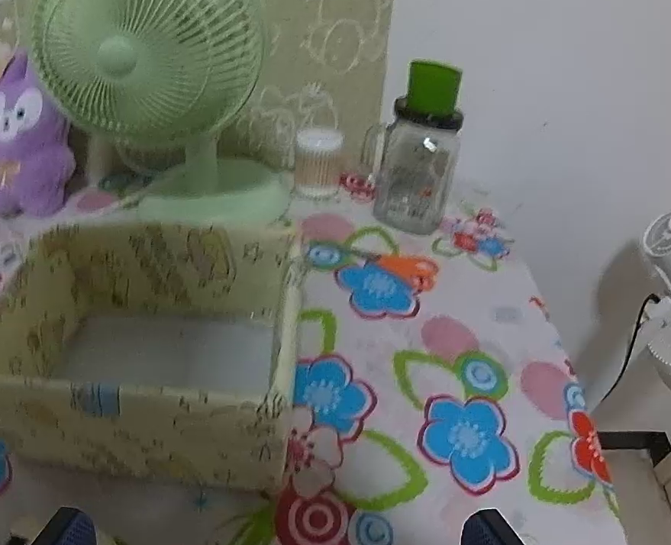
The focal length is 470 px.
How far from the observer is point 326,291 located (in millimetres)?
434

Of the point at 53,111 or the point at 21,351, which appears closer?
the point at 21,351

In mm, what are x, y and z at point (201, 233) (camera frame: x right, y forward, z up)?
(-95, 330, 30)

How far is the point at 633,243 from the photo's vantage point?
715 millimetres

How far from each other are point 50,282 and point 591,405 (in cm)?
84.1

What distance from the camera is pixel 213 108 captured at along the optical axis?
0.375 metres

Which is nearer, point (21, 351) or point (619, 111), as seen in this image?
point (21, 351)

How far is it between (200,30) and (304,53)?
251mm

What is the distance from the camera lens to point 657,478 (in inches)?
43.48

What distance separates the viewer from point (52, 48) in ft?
1.057

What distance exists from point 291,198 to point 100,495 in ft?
1.319

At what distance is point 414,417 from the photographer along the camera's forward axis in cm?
33.3

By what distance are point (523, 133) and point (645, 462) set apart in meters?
1.165

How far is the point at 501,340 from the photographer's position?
16.20 inches

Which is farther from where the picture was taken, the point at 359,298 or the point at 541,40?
the point at 541,40

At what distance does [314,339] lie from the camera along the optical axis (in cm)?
38.6

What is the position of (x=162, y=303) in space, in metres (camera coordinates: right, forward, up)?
(-0.137, 0.359, -0.022)

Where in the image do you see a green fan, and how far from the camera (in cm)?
[148, 59], 32.2 cm
